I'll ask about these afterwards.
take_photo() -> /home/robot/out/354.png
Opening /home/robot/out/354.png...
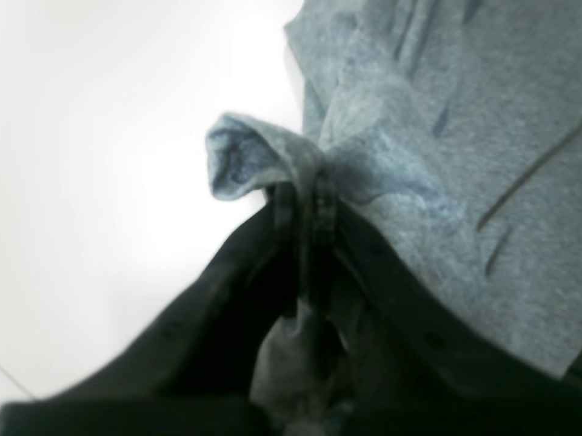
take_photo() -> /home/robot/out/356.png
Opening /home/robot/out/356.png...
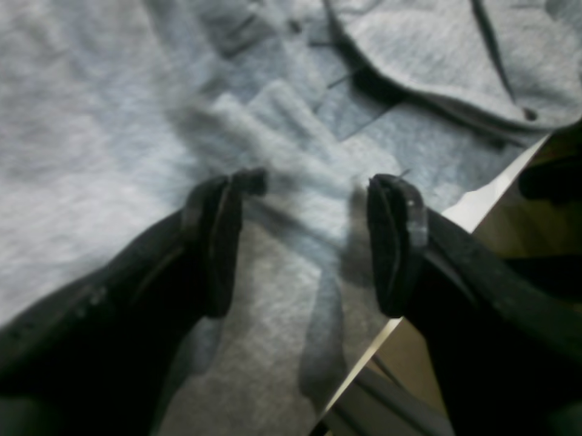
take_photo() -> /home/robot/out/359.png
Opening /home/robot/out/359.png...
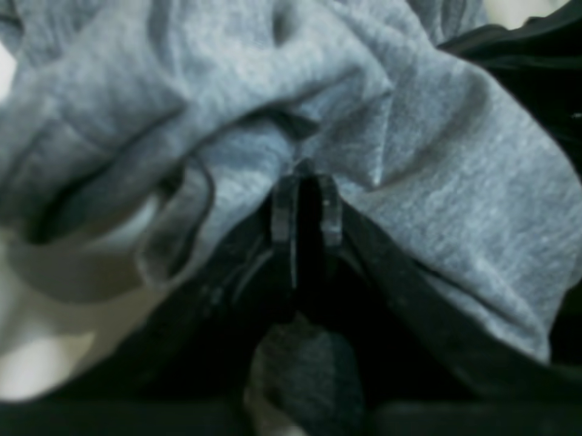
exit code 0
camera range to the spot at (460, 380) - 4.7 cm
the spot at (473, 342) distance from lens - 5.4 cm
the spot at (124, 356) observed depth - 5.7 cm
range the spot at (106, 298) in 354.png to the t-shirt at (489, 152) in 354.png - 23.5 cm
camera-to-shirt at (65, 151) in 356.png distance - 12.4 cm
